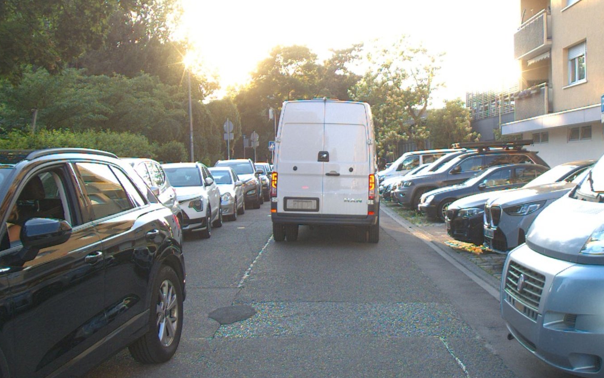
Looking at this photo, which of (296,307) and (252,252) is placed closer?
(296,307)

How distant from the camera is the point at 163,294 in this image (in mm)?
5680

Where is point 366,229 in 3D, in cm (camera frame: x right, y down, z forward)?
(122, 73, 1375)

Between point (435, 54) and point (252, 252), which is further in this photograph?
point (435, 54)

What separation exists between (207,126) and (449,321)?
41.2 m

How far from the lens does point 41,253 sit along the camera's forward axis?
12.7ft

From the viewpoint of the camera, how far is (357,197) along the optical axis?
1291 centimetres

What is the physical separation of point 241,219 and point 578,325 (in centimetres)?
1600

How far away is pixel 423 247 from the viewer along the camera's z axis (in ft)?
44.2

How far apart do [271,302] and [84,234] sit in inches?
155

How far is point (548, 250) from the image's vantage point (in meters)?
5.18

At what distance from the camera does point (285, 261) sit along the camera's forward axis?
11.2m

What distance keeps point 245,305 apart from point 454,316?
229 centimetres

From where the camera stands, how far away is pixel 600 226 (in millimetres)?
4607

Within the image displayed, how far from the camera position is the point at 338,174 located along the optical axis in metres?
12.9

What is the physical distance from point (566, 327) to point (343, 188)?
845cm

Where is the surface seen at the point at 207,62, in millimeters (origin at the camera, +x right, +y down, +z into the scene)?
(-9165, -11660, 70222)

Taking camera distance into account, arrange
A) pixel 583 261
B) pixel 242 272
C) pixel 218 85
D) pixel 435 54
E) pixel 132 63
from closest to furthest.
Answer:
pixel 583 261
pixel 242 272
pixel 132 63
pixel 435 54
pixel 218 85

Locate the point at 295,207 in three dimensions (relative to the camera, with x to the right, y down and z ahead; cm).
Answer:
(-12, 31, 1306)

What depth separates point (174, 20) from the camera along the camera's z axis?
68.2 meters

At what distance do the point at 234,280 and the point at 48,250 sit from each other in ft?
19.1

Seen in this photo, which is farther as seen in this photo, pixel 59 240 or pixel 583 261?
pixel 583 261

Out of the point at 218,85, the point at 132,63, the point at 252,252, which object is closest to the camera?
the point at 252,252
